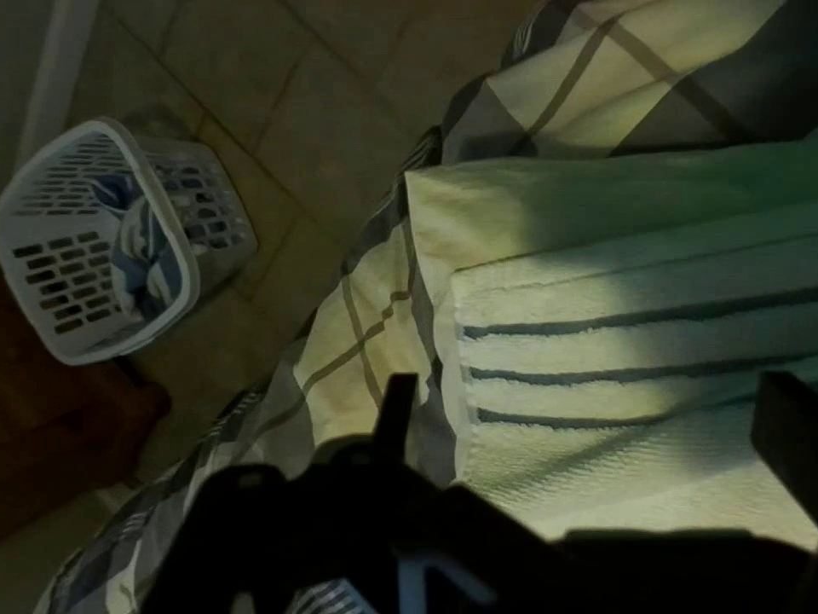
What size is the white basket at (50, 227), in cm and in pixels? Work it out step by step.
Physical size ≈ 44.1 cm
Edge pixels: (56, 139), (177, 320)
Size in pixels = √((177 - 56)² + (320 - 139)²) = 218 px
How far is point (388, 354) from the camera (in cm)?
46.4
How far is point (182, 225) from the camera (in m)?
1.215
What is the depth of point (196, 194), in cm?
128.3
